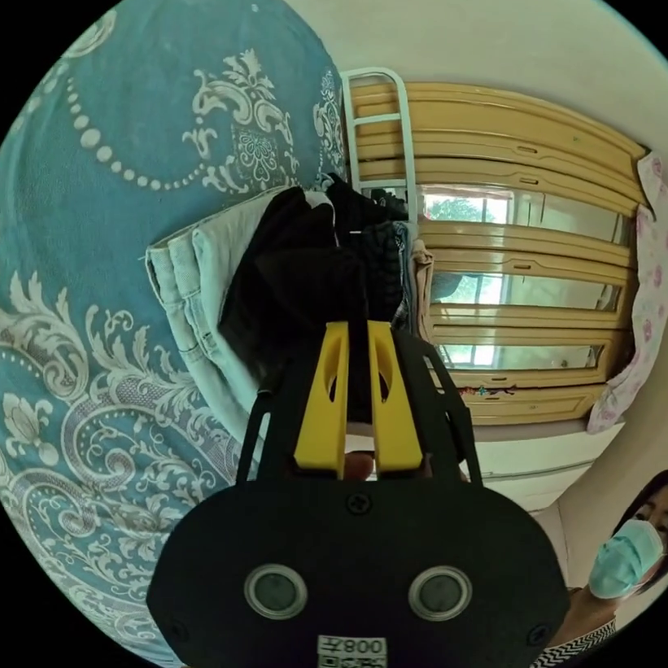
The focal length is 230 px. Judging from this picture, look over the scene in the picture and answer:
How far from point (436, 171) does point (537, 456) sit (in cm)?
214.2

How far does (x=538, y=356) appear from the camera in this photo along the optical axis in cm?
99.6

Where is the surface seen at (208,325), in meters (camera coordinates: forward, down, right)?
(0.225, -0.009, -0.134)

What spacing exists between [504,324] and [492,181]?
0.716 m

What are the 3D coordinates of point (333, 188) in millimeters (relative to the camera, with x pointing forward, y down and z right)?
(495, -356, -9)

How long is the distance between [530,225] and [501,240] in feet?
0.511

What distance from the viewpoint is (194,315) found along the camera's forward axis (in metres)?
0.212

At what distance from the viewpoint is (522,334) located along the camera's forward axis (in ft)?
3.179

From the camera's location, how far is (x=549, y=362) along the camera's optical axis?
0.983 metres

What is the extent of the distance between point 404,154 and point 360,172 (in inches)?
7.52

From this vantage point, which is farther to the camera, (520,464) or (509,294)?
(520,464)

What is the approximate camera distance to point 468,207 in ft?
2.433

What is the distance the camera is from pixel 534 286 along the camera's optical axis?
0.835m

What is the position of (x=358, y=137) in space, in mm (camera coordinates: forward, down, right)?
(674, -748, 71)

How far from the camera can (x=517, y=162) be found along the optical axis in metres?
0.535

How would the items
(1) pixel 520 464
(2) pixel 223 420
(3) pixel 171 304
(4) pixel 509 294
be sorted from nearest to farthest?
(3) pixel 171 304 < (2) pixel 223 420 < (4) pixel 509 294 < (1) pixel 520 464

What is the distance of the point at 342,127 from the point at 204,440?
976mm

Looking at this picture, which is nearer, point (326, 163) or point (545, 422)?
point (326, 163)

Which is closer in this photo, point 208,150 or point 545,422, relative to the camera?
point 208,150

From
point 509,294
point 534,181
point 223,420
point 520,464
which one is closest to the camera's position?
point 223,420

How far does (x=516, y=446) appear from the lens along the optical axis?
1228 mm

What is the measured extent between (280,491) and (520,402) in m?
1.681

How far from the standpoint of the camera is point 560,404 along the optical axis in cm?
104.2
